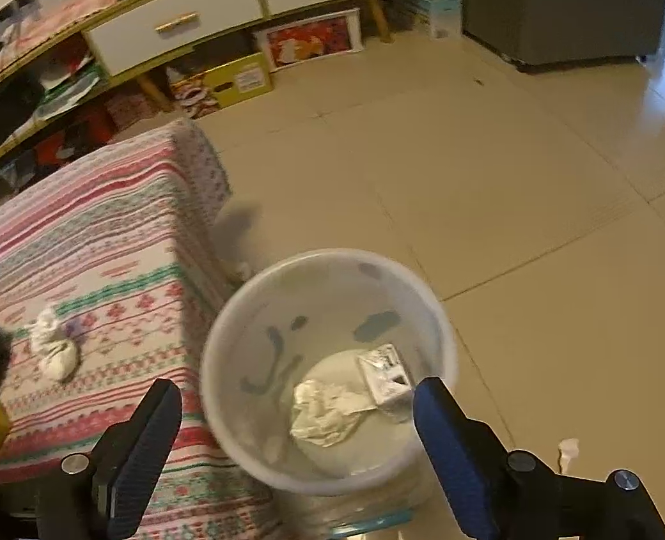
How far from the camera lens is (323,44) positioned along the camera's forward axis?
1.105m

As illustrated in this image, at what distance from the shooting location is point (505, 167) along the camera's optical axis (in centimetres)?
78.1

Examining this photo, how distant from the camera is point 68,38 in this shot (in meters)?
0.794

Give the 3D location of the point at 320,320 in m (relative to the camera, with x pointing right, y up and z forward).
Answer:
(-0.012, -0.050, 0.388)

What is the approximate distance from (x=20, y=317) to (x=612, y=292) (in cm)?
87.5

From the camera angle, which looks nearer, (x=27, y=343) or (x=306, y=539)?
(x=27, y=343)

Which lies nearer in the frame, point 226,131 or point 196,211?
point 196,211

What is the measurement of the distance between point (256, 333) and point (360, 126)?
2.344 feet

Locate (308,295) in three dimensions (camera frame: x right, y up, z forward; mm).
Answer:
(-21, -23, 348)

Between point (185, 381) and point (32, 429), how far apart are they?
0.511 ft

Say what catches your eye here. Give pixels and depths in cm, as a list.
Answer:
- silver wrapper [386, 370]: 31.9 cm
- small paper scrap [568, 450]: 45.8 cm
- white waste bin [233, 338]: 30.9 cm
- crumpled white tissue [54, 344]: 26.0 cm

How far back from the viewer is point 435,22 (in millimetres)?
1094

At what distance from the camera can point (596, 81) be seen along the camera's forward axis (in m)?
0.960

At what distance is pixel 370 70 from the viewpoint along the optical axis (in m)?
1.062

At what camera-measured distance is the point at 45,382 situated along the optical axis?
26.9 centimetres

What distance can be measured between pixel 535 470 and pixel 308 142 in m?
0.905

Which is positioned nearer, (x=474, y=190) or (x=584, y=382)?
(x=584, y=382)

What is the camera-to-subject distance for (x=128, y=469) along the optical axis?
6.9cm
